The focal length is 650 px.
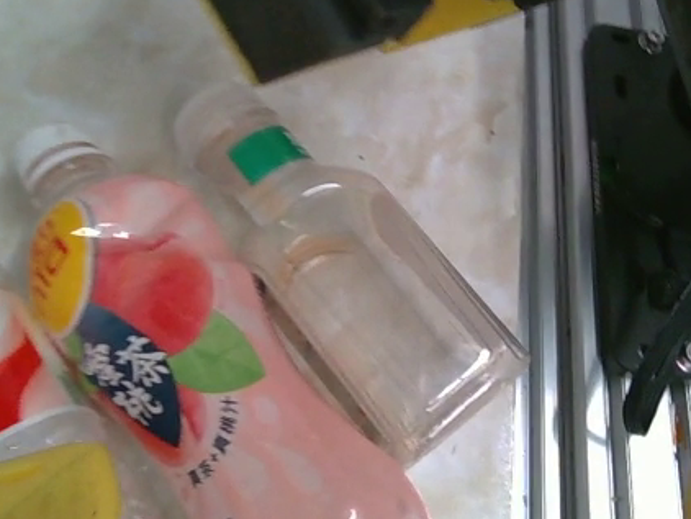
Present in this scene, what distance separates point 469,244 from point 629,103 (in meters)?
0.124

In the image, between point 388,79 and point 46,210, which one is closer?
point 46,210

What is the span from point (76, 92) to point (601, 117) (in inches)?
10.13

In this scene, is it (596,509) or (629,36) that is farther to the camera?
(629,36)

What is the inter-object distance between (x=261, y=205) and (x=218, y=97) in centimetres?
5.4

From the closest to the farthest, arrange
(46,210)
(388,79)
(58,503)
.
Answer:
(58,503), (46,210), (388,79)

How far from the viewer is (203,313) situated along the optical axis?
0.200 meters

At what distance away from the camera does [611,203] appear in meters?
0.297

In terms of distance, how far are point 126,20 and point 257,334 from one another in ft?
0.682

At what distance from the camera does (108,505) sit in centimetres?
9.6

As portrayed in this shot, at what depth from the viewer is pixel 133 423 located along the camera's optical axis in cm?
20.6

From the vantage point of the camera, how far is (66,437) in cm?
19.9

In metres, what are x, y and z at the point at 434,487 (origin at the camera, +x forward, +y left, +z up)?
(0.247, -0.034, -0.087)

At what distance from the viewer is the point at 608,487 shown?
0.822 ft

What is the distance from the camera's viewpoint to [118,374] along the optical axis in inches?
7.90

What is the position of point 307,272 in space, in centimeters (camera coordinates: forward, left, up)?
(23.8, 1.4, -0.5)

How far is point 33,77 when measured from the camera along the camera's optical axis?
0.311m

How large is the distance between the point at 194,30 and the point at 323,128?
0.285 ft

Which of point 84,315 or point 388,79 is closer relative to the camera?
point 84,315

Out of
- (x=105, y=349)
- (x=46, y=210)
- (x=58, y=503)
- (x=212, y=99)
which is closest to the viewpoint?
(x=58, y=503)

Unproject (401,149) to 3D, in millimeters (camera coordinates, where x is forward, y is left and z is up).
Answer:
(310, -28, 53)

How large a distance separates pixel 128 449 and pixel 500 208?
7.38 inches

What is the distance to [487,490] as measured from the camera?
9.76 inches
